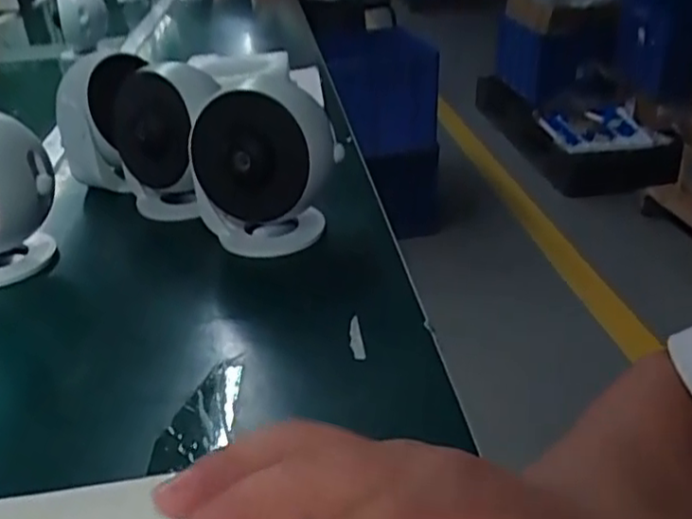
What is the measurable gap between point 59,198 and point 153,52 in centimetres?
192.6

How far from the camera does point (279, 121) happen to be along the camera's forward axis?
1.719ft

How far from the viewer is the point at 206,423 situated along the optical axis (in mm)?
387

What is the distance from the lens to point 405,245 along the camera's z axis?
2209 millimetres

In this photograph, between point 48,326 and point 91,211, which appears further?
point 91,211

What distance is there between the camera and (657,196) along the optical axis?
6.369ft

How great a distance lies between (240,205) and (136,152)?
0.14 m

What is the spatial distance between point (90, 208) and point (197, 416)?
380mm

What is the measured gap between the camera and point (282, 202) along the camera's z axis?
53.9 centimetres

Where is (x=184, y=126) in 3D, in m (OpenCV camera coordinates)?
(-0.140, -0.115, 0.578)

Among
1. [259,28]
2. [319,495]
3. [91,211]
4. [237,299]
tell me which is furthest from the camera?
[259,28]

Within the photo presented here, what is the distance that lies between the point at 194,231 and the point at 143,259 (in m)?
0.06

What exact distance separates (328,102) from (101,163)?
1.204ft

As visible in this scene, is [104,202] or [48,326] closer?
[48,326]

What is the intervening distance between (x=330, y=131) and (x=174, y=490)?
421 mm

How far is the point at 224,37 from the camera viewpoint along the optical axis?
2360 mm

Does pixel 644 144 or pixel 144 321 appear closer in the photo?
pixel 144 321

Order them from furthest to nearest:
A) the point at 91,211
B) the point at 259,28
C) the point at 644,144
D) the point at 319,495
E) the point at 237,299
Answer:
1. the point at 259,28
2. the point at 644,144
3. the point at 91,211
4. the point at 237,299
5. the point at 319,495

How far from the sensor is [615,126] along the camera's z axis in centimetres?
225.8

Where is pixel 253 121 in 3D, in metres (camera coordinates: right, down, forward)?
(-0.073, -0.108, 0.526)

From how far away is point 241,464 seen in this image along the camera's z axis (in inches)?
6.96

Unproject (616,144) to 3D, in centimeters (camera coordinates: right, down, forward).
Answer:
(87.0, -37.0, 222.6)

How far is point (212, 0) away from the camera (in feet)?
7.00
